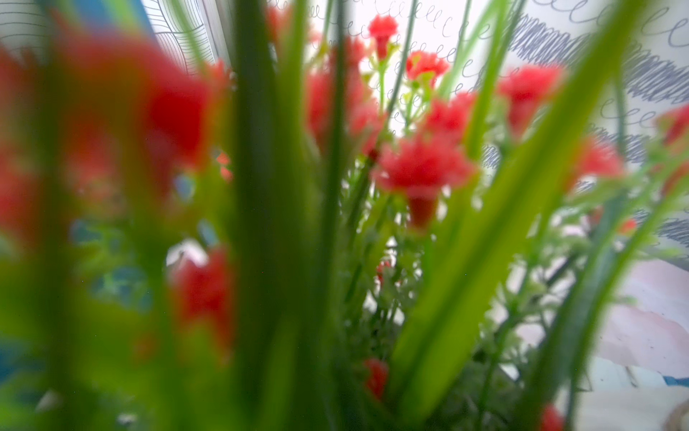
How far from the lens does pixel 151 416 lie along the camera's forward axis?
0.094 meters

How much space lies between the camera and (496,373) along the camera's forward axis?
13.6cm

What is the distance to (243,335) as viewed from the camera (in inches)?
4.01

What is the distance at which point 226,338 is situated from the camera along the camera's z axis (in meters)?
0.103

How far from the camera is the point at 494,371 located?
0.440 feet

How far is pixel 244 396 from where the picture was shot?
101 millimetres

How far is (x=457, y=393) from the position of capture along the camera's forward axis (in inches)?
3.28

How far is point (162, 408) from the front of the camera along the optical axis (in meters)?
0.096

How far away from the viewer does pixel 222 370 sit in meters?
0.072
